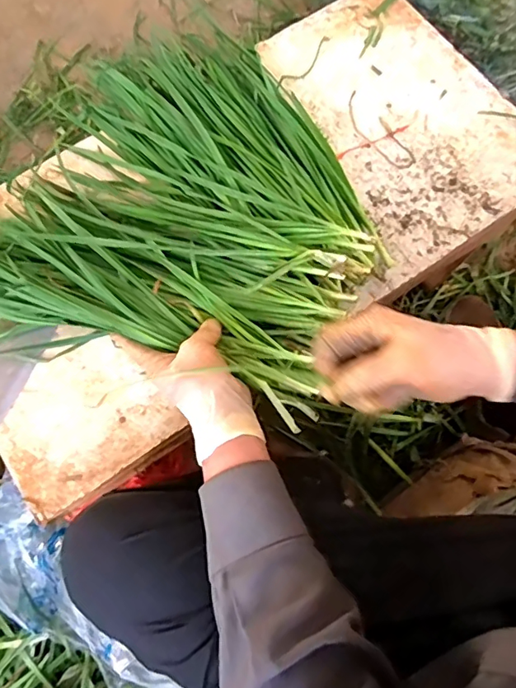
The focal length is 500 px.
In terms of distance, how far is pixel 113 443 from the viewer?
0.547 m

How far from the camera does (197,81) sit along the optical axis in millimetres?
650

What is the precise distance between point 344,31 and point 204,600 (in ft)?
2.411

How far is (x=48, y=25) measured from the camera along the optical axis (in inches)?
42.25

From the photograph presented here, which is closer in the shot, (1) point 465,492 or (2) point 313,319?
(2) point 313,319

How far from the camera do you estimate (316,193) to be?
1.969 ft

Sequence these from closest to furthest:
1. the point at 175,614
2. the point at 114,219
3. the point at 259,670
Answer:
the point at 259,670
the point at 175,614
the point at 114,219

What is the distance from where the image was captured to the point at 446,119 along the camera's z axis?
673 millimetres

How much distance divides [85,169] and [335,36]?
39.8cm

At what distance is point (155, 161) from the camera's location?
0.626 m

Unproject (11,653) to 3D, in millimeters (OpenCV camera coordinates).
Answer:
(-320, 401, 638)

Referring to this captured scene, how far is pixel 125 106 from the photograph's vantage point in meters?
0.637

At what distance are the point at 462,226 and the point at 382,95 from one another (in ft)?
0.698

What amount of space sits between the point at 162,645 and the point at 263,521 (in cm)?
12.9

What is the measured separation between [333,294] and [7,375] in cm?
38.0

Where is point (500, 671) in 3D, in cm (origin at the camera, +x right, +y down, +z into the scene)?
(16.3, 22.1, 35.3)

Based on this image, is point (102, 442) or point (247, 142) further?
point (247, 142)

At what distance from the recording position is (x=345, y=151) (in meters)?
0.659

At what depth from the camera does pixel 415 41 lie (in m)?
0.703

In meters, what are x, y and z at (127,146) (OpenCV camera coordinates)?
(-0.171, -0.258, 0.638)

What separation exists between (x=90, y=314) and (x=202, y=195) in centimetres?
20.1

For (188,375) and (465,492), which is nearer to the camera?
(188,375)

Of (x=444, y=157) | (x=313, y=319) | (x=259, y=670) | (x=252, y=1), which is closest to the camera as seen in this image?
(x=259, y=670)
